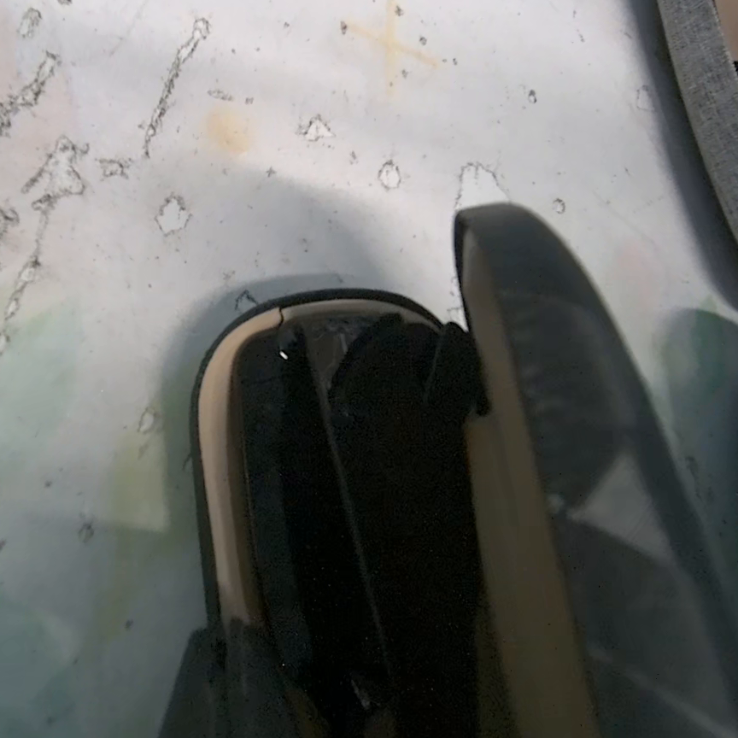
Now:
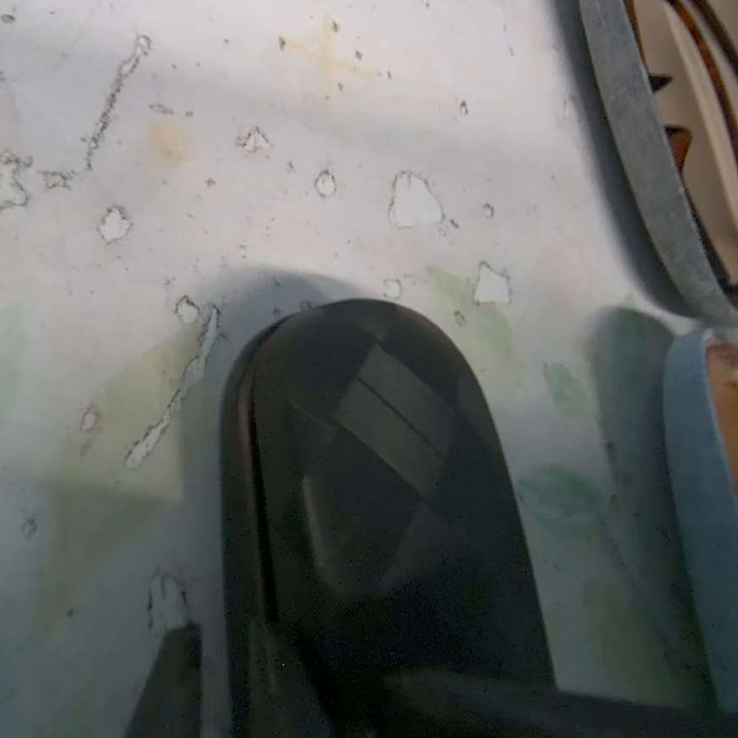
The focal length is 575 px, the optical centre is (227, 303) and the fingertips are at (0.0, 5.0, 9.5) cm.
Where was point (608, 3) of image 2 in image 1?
out of view
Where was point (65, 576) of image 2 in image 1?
[123, 585]
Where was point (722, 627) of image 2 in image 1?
out of view
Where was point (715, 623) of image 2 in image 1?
out of view
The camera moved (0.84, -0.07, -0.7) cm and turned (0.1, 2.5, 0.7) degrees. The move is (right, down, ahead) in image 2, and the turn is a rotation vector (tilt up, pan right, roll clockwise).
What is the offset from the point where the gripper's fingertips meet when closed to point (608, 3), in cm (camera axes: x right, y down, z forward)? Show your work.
Same point in image 1: out of view, so can't triangulate
Depth ≈ 20.6 cm
Right of the camera ≈ 13.7 cm
Down from the camera ≈ -10.1 cm
From the fingertips = (right, down, depth) - fingertips = (13.7, -10.1, 20.6) - (0.0, 5.0, 9.5) = (13.7, -15.1, 11.1) cm
If I closed now, would that point be between the fingertips? no
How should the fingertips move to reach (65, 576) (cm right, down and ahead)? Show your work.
Same point in image 1: (123, 585)
Lens distortion: small
With the camera's turn undone = (123, 585) rotated by (-0.1, -2.5, -0.7) degrees = (100, 590)
Disparity in x = 100 - 65 = 35 px
Pixels from centre = 100 - 227 = -127 px
Depth = (focal length × move right - pixels from centre × move ahead) / disparity = (575 × 0.84 - (-127) × (-0.7)) / 35 = (483 - 88.9) / 35 = 394.1 / 35 = 11.3 cm
Right of the camera ≈ -3.2 cm
Down from the camera ≈ 5.0 cm
From the fingertips = (right, down, depth) - fingertips = (-3.2, 5.0, 11.3) - (0.0, 5.0, 9.5) = (-3.2, 0.0, 1.8) cm
If I closed now, would that point be between the fingertips? no
